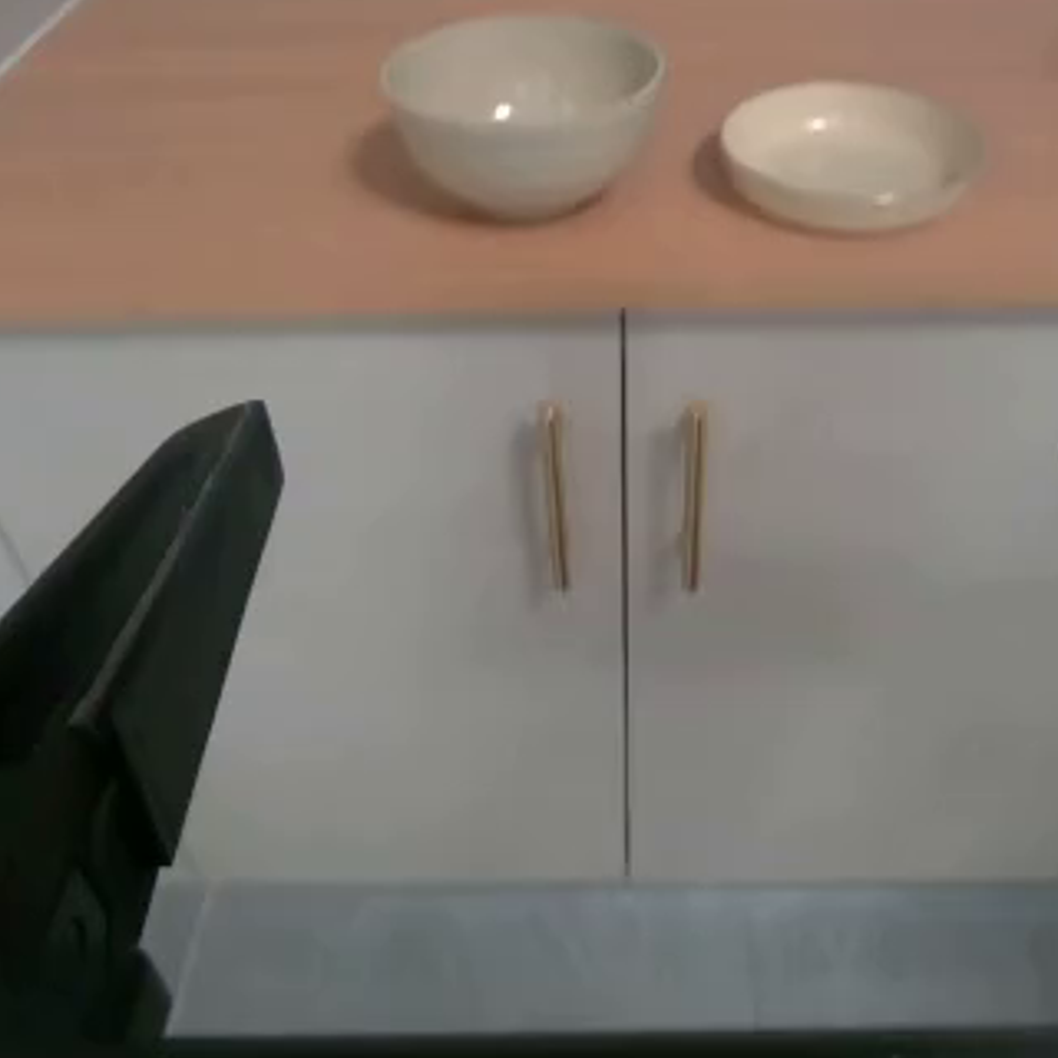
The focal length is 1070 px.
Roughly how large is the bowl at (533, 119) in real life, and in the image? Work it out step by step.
Actual size ~ 12.0 cm
Edges: (398, 119), (649, 119)
Size in the image = 649 - 398 = 251 px
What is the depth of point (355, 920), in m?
1.079
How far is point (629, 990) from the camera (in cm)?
102.8
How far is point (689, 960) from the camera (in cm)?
104.4
